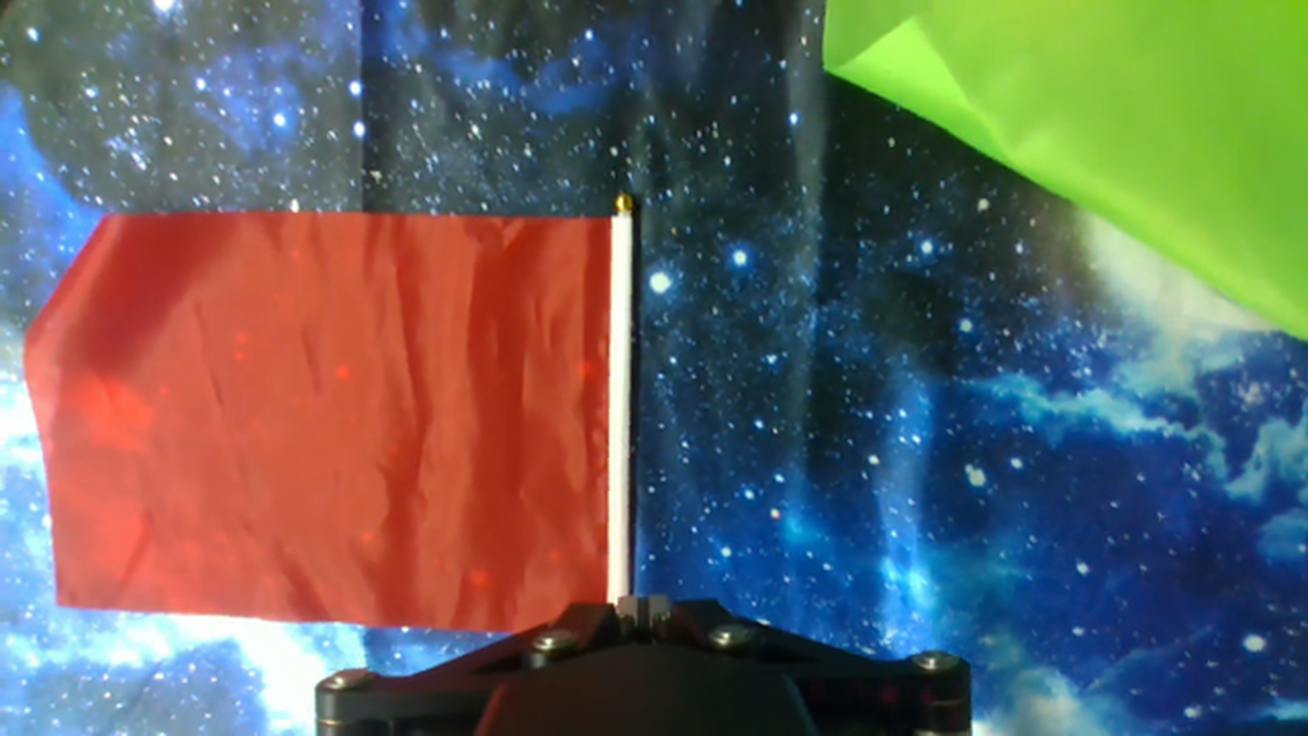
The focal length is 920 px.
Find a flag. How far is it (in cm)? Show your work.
Pixel: (330, 385)
Edges: (37, 422), (628, 422)
Span in pixels = 628 - 37 = 591 px
True span ≈ 29.6 cm
Depth = focal length · true span / span in pixels = 920 · 29.6 / 591 = 46.1 cm
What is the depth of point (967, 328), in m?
0.412
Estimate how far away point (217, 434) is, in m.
0.452
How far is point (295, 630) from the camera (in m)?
0.460
